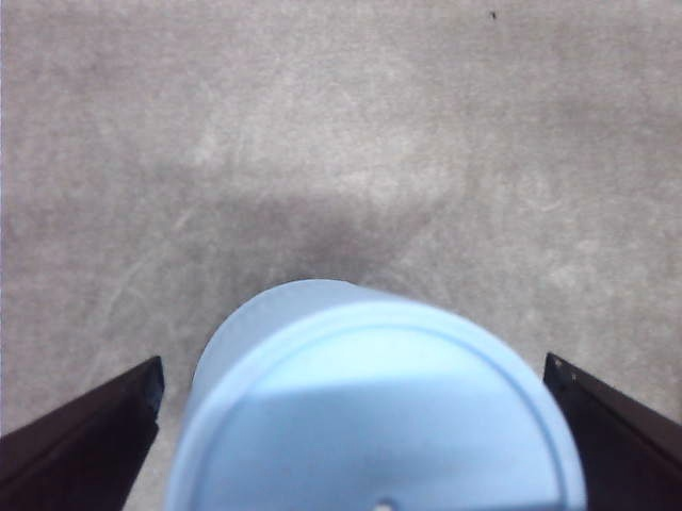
> Looking at this photo, what's the depth of pixel <355, 28>?
Estimated at 7.6 in.
> Tell me how far into the scene pixel <569, 322> sits, measured from the camera.
7.4 in, roughly.
> Find the difference in distance from the camera, pixel <477, 278> versus pixel <392, 319>.
Pixel <477, 278> sits 4.6 in further back.
> Camera distance of pixel <645, 181>?
Roughly 7.9 in.
> What distance is pixel <653, 63> from the camera at?
It's 8.3 in away.
> Distance between pixel <609, 185> and pixel <645, 181> please
My estimate is 0.7 in.
